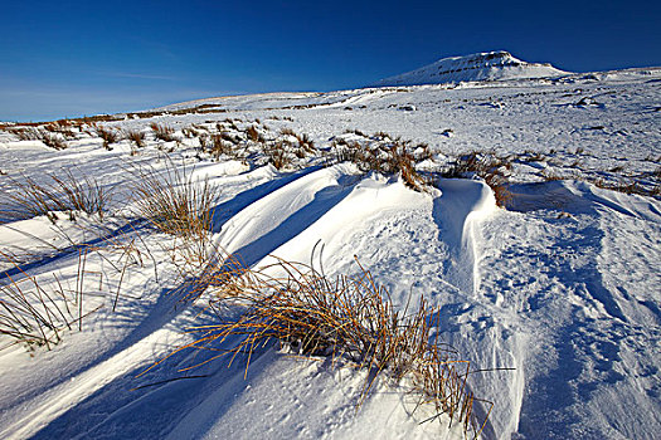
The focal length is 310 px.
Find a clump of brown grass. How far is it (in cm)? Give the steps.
Location: (380, 159)
Edge pixels: (333, 143), (428, 182)
Span in the image = sqrt((428 - 333)**2 + (182 - 143)**2) = 103 px
Physical span ~ 95.9 cm
Depth = focal length * physical span / span in the image = 310 * 95.9 / 103 = 288.6 cm
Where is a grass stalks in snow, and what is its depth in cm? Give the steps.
Location: (178, 213)
Edge pixels: (152, 169), (205, 264)
Span in the image = sqrt((205 - 152)**2 + (264 - 169)**2) = 109 px
Physical span ~ 62.6 cm
Depth = focal length * physical span / span in the image = 310 * 62.6 / 109 = 178.0 cm
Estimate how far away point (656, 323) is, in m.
1.263
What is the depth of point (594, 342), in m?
1.211
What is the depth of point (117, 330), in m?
1.248
